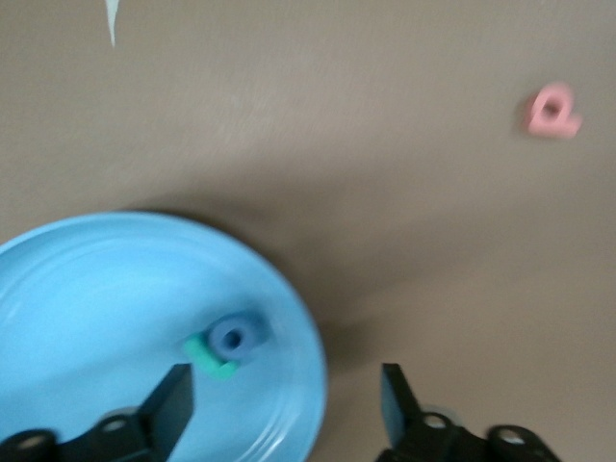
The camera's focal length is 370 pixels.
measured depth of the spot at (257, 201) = 20.6cm
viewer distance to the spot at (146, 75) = 18.7cm
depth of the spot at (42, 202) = 19.1cm
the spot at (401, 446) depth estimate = 9.3cm
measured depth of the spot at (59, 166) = 18.9cm
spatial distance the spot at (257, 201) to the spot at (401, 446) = 14.4cm
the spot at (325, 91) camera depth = 20.1cm
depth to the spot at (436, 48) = 20.5cm
